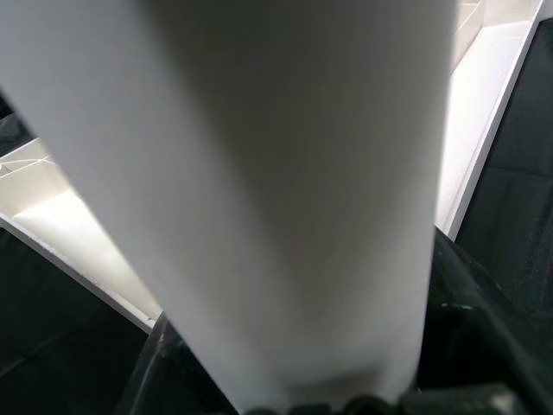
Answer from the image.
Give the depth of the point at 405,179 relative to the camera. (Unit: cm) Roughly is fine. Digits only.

6

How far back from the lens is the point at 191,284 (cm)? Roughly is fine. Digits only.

6

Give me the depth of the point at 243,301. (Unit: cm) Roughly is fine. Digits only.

6

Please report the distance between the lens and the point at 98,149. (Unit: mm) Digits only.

51

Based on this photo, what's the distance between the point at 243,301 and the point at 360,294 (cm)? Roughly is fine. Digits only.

2

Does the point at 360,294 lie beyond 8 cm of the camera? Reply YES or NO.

NO

